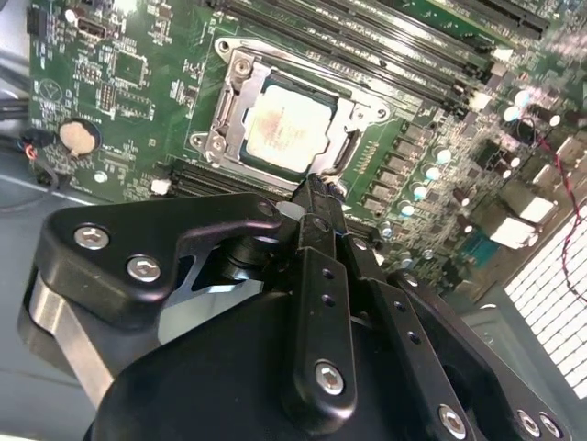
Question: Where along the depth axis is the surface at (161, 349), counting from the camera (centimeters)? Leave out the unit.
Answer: 6.2

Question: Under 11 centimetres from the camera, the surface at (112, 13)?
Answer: No

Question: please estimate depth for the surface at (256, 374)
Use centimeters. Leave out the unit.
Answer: 6.4

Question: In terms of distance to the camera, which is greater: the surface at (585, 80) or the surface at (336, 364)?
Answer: surface at (585, 80)

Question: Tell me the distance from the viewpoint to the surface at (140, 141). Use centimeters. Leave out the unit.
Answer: 21.8

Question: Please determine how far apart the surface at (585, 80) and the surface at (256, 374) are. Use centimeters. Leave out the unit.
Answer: 23.8

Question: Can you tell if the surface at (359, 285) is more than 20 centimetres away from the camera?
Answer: No

